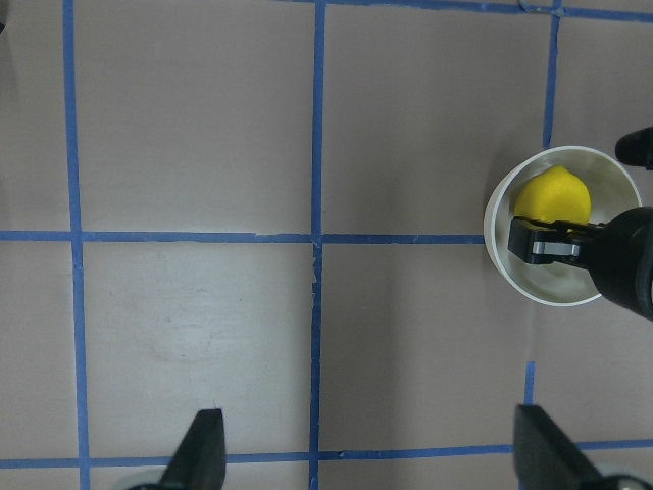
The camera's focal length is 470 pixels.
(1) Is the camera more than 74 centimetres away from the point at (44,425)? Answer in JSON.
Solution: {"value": false}
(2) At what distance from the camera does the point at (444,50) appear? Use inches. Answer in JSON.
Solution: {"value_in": 19.0}
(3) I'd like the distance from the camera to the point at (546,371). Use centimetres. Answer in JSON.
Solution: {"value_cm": 53.1}
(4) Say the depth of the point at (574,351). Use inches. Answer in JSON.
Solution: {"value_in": 20.9}
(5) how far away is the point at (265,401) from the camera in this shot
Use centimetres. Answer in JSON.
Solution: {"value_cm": 50.6}
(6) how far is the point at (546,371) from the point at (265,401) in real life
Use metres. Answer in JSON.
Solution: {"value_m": 0.314}
